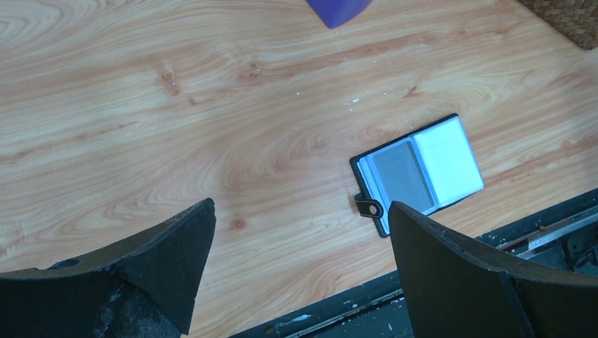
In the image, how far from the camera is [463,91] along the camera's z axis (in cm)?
39.2

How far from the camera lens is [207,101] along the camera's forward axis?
1.086 ft

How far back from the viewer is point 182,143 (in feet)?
1.068

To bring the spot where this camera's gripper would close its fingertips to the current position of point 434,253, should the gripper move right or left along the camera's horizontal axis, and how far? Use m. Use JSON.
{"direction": "right", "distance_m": 0.044}

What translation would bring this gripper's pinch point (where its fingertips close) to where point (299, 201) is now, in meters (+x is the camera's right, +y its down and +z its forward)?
(-0.005, 0.016, 0.199)

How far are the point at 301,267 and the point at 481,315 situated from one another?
28.9 centimetres

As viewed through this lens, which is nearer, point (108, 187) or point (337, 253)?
point (108, 187)

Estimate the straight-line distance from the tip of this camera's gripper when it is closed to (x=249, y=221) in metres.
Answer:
0.201

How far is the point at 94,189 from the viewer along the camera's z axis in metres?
0.308

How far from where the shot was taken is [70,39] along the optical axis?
0.306 metres

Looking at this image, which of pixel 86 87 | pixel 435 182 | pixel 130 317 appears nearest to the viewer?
pixel 130 317

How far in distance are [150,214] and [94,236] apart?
5.7cm

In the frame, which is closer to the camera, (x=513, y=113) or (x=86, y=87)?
(x=86, y=87)

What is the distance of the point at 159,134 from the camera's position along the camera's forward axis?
321 mm

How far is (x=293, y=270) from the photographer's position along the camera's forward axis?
346mm

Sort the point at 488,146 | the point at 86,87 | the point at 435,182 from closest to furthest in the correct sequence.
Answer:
the point at 86,87 → the point at 435,182 → the point at 488,146

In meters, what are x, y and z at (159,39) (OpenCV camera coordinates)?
(-0.154, -0.141, 0.322)

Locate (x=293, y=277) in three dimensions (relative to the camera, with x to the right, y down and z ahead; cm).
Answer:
(-1.2, 12.0, 34.6)

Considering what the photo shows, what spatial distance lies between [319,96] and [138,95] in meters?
0.195

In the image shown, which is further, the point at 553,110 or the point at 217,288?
the point at 553,110

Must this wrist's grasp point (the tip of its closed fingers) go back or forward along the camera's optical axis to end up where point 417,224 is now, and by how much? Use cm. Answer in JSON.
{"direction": "back", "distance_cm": 3.4}

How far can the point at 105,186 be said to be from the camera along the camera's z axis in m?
0.310

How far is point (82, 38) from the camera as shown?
30.8cm

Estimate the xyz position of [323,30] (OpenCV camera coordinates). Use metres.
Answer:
(0.022, -0.166, 0.357)

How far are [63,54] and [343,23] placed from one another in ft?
0.991

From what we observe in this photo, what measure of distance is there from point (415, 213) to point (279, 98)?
254mm

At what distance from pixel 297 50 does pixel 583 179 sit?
1.436 feet
